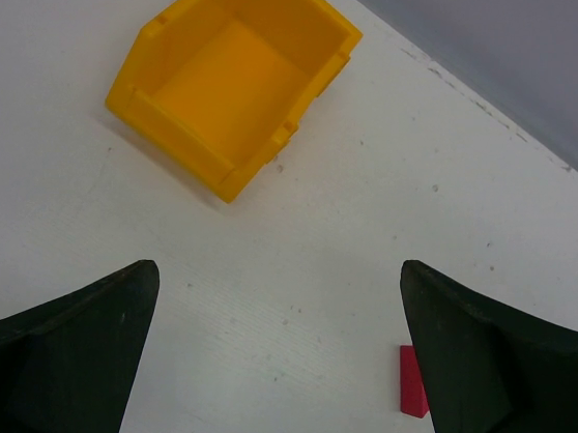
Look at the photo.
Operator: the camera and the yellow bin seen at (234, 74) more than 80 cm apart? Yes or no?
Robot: No.
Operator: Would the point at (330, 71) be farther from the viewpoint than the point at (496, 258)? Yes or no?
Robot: No.
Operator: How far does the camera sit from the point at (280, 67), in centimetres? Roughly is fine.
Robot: 40
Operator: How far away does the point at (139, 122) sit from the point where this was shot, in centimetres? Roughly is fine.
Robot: 30
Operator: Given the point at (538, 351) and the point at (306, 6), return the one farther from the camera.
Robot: point at (306, 6)
